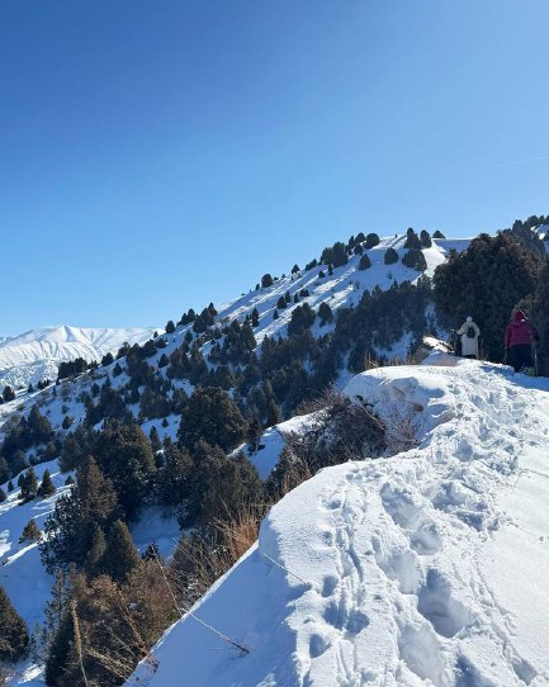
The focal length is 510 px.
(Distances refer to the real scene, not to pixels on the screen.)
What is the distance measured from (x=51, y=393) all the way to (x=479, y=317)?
59.3 m

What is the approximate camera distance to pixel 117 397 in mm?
56161

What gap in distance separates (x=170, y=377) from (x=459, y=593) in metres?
55.0

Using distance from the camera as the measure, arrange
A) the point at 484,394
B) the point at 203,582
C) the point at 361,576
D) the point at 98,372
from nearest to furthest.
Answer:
1. the point at 361,576
2. the point at 203,582
3. the point at 484,394
4. the point at 98,372

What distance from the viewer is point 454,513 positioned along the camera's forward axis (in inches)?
190

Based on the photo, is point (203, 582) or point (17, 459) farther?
point (17, 459)

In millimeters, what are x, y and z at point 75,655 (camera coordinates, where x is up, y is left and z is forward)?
(-8009, 5135, 12919)

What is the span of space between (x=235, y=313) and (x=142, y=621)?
6747 centimetres

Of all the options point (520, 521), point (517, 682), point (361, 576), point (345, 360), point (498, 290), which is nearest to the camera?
point (517, 682)

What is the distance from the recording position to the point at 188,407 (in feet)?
117

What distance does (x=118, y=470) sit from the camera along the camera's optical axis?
3106 cm

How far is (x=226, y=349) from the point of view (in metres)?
59.5

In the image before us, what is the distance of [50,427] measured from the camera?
56.4 meters

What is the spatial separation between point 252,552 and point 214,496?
1837 centimetres

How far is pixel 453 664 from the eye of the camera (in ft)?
10.4

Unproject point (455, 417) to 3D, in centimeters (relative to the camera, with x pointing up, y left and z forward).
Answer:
(-105, -254, 747)

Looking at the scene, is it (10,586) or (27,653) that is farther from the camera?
(10,586)

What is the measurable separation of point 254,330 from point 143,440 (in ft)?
108

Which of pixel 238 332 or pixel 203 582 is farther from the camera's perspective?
pixel 238 332

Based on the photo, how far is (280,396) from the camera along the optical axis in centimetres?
4862

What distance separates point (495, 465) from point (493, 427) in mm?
1439

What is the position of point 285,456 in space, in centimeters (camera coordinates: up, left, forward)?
(-244, -21, 1105)

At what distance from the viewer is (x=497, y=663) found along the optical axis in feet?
10.4
